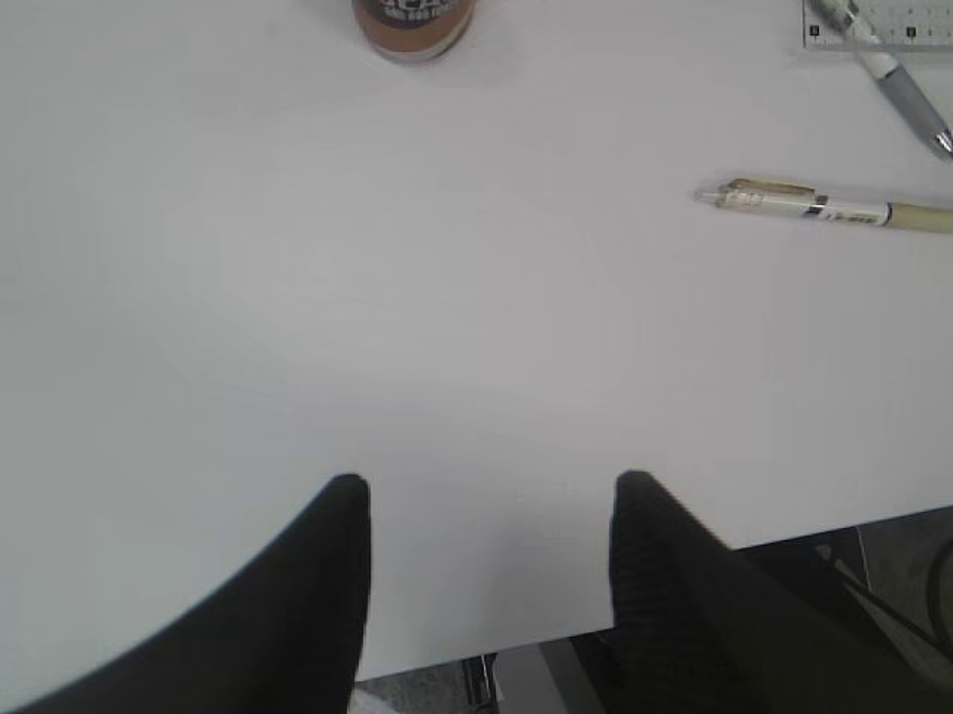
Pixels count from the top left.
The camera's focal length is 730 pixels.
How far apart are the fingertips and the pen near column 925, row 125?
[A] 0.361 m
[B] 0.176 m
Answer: A
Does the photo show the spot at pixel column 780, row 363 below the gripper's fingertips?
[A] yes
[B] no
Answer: B
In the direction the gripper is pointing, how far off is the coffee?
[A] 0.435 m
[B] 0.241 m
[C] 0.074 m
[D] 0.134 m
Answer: B
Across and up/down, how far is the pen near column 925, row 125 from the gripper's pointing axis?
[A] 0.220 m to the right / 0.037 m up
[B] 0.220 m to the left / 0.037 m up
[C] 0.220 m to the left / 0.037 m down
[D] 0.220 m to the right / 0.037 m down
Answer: A
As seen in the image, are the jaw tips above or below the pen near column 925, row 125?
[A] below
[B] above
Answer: A
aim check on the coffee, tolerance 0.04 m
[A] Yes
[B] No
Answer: B
